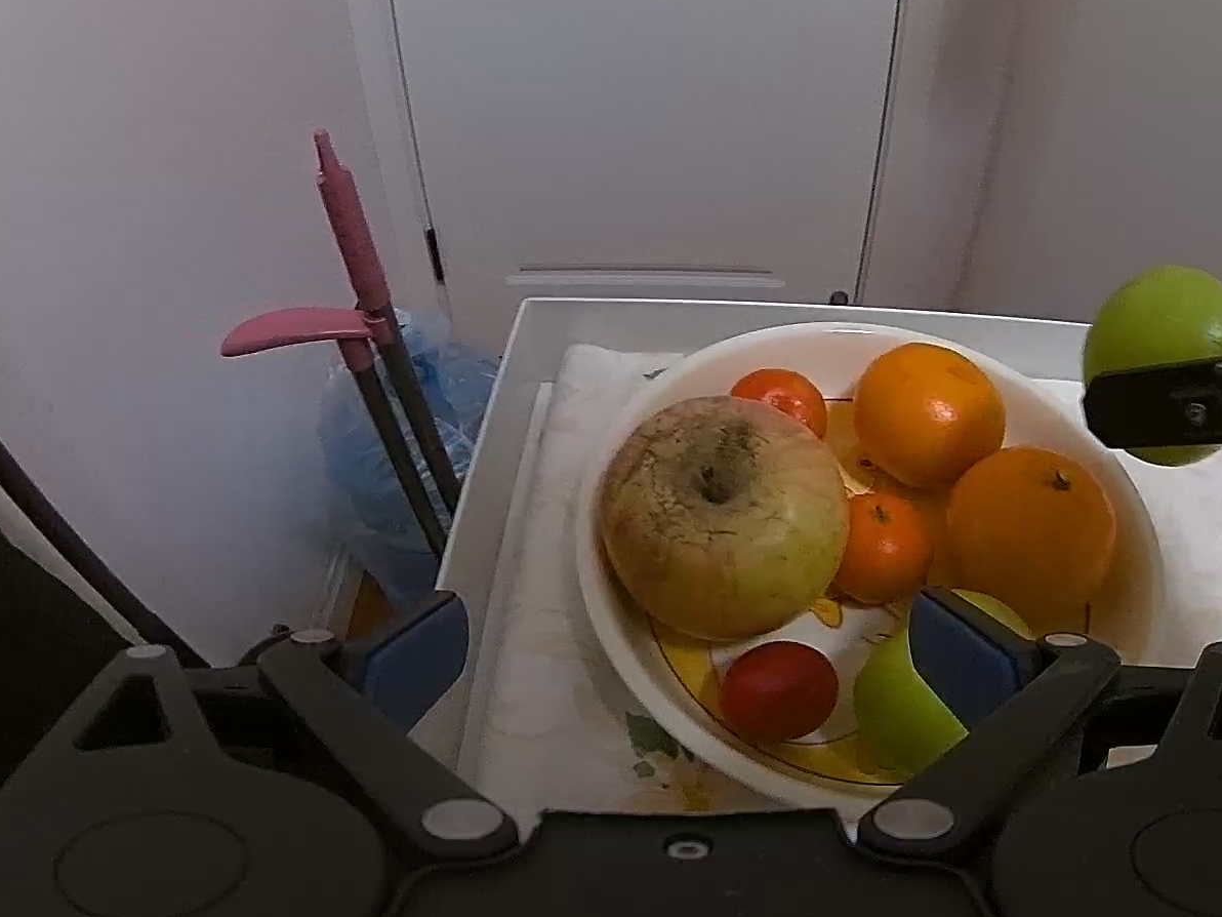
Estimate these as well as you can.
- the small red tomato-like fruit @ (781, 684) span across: 0.032 meters
